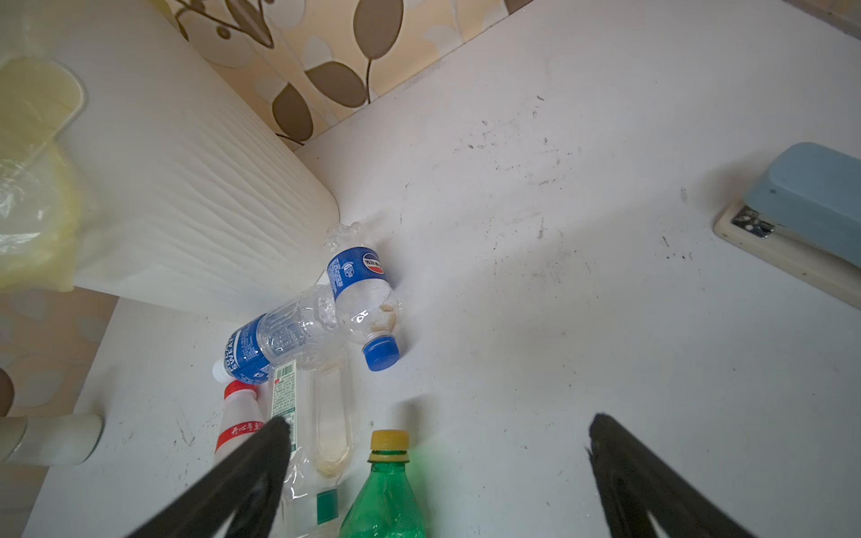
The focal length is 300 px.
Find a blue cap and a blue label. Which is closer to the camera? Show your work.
Blue cap: at (381, 352), depth ≈ 27.5 cm
Blue label: at (357, 266), depth ≈ 30.5 cm
Comparison: 27.5 < 30.5
Closer: blue cap
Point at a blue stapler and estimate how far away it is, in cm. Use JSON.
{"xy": [793, 221], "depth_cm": 17.8}
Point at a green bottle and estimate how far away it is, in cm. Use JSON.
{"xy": [384, 514], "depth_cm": 20.4}
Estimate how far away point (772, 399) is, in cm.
18.3
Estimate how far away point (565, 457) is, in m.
0.214
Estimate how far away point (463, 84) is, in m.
0.451
